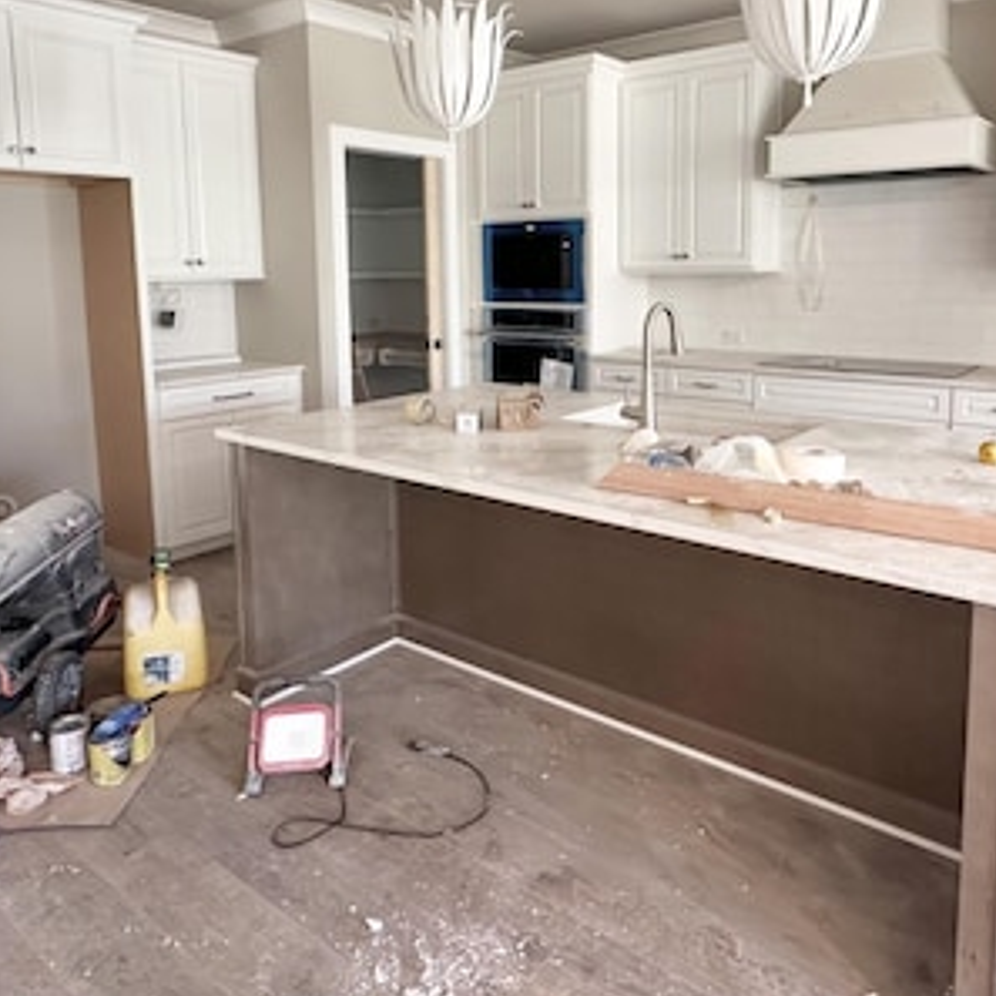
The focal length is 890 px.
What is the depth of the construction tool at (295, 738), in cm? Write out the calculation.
Opposite edges: (329, 678), (329, 788)
True size across the line of sight ≈ 29.3 cm
Size in pixels = 788 - 678 = 110 px
Distance = focal length * true size / size in pixels = 890 * 29.3 / 110 = 237.1 cm
